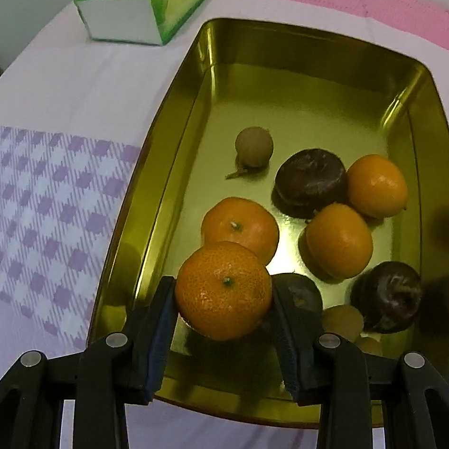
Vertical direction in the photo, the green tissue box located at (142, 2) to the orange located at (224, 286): down.
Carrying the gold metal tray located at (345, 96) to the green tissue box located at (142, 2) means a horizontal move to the left in the frame.
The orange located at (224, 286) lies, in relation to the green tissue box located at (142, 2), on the right side of it in the image.
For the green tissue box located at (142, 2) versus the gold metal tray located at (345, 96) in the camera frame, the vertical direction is up.
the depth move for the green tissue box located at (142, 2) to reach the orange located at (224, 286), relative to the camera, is closer
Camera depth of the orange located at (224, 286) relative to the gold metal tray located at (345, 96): closer.
